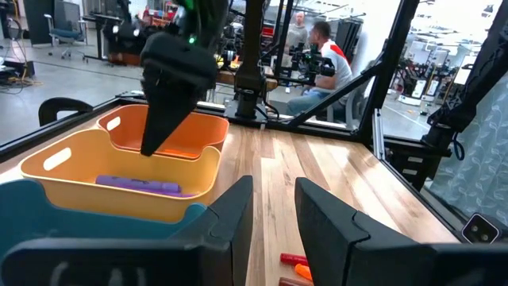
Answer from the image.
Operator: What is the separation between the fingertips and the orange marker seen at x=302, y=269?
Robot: 23.9 cm
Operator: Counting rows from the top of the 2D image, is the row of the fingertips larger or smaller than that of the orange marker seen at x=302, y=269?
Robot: smaller
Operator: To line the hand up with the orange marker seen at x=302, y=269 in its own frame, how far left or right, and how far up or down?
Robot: right 4.5 cm; down 18.9 cm
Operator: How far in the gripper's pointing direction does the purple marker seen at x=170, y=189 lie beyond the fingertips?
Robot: 22.7 cm
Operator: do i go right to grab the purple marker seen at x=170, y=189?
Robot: no
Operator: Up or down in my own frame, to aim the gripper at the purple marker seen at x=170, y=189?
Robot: down
